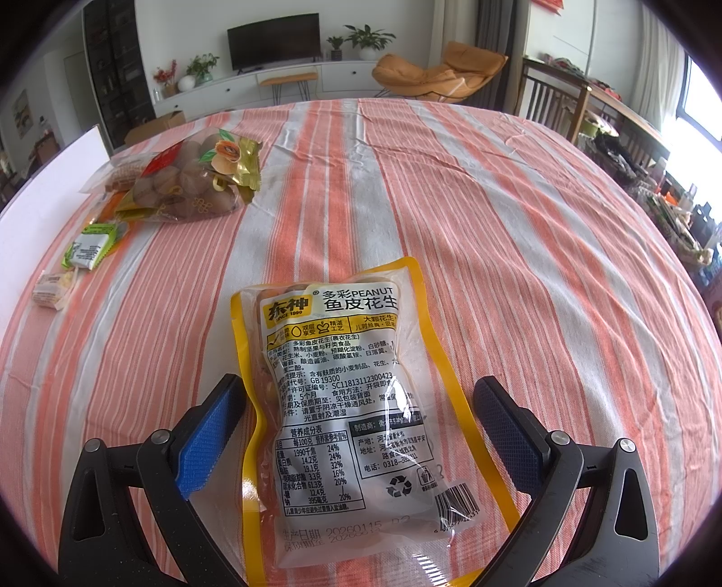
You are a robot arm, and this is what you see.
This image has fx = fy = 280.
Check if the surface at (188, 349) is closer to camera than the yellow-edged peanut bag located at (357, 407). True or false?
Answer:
false
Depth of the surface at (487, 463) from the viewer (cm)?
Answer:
9.1 centimetres
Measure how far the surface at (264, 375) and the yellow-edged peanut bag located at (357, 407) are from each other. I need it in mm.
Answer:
42 millimetres
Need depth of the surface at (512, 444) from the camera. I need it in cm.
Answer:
7.2 centimetres
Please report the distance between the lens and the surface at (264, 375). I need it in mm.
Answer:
104 millimetres
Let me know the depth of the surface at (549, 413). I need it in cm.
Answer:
10.0 centimetres
